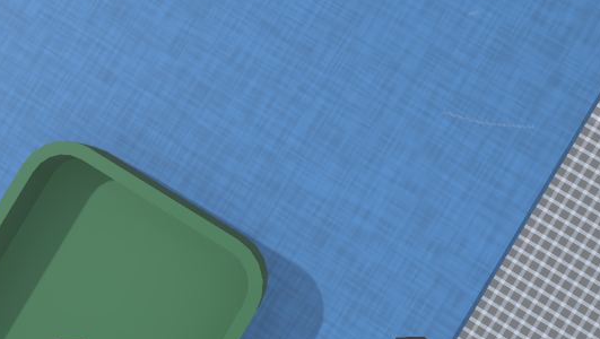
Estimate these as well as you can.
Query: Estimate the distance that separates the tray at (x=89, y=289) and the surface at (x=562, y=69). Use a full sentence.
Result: The actual distance between the tray at (x=89, y=289) and the surface at (x=562, y=69) is close to 18.1 centimeters.
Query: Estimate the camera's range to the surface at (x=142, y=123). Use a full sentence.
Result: Seen from the camera, the surface at (x=142, y=123) lies at a depth of 20.7 centimeters.
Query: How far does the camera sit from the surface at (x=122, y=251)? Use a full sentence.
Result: Looking through the camera, the surface at (x=122, y=251) is about 20.2 centimeters away.
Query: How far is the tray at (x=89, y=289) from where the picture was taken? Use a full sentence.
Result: From where the picture was taken, the tray at (x=89, y=289) is about 20.1 centimeters away.
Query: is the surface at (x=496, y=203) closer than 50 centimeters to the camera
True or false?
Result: True
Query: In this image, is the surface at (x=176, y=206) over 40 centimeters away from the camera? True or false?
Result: False
